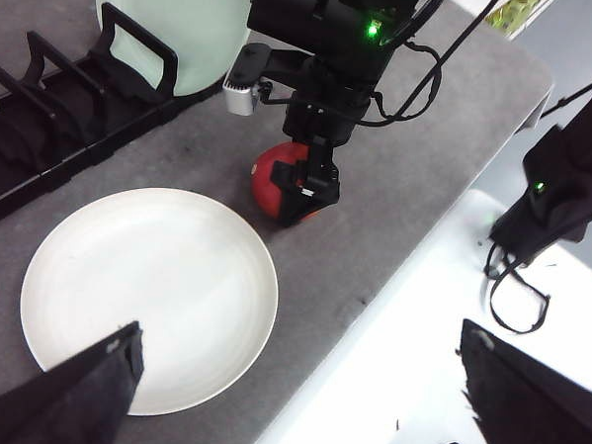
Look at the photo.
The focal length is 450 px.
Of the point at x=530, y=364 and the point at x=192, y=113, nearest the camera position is the point at x=530, y=364.
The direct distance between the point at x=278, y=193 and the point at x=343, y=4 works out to 0.170 meters.
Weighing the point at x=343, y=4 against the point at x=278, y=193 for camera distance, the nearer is the point at x=343, y=4.
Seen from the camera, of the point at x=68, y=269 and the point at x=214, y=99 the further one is the point at x=214, y=99.
